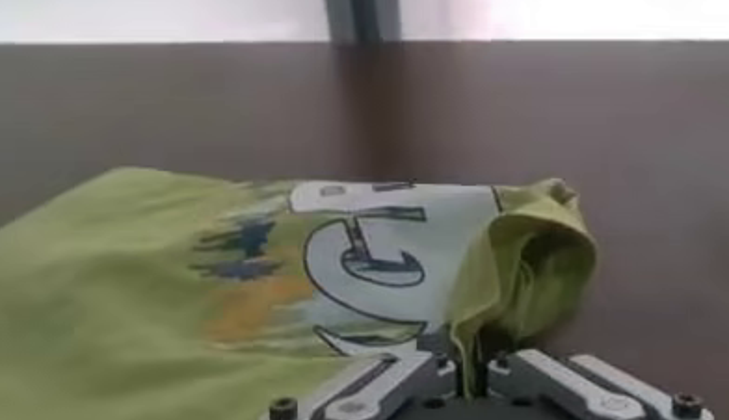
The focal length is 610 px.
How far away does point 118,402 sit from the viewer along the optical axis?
10.31 inches

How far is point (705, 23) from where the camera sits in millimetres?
676

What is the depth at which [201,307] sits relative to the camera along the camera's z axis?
28.7cm

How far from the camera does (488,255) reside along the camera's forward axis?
0.837 feet

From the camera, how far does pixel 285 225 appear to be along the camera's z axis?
307 mm

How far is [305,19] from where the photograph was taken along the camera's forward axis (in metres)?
0.846

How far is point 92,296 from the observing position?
0.983 feet

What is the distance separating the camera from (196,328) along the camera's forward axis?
281 mm

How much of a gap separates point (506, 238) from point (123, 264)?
0.593 ft

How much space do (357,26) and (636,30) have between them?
35.6 centimetres

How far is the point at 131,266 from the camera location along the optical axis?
0.998 ft

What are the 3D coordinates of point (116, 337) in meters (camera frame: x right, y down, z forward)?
(-0.107, 0.055, 0.282)

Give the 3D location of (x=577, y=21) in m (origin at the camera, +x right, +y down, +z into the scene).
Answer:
(0.265, -0.235, 0.730)

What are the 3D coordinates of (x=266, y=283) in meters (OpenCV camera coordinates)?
(-0.043, 0.033, 0.288)
